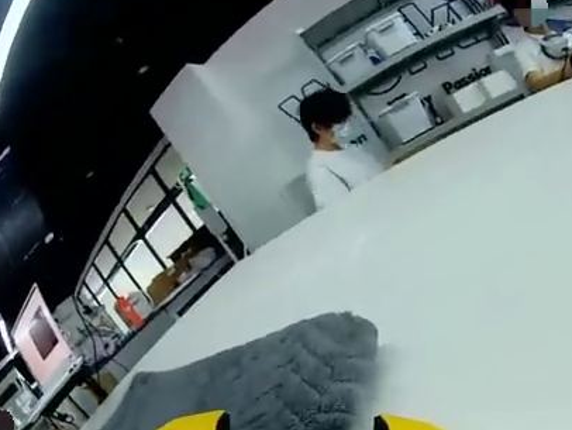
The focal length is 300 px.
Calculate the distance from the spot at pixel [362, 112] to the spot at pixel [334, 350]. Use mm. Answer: 2538 mm.
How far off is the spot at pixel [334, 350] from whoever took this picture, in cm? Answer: 13.6 cm.
